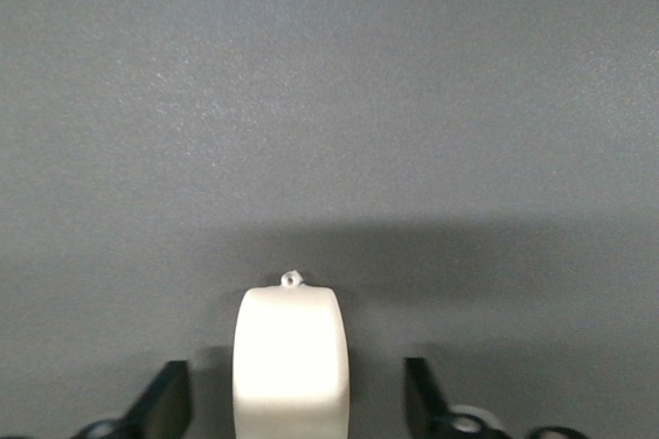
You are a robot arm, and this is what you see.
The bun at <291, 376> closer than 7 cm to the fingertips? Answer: yes
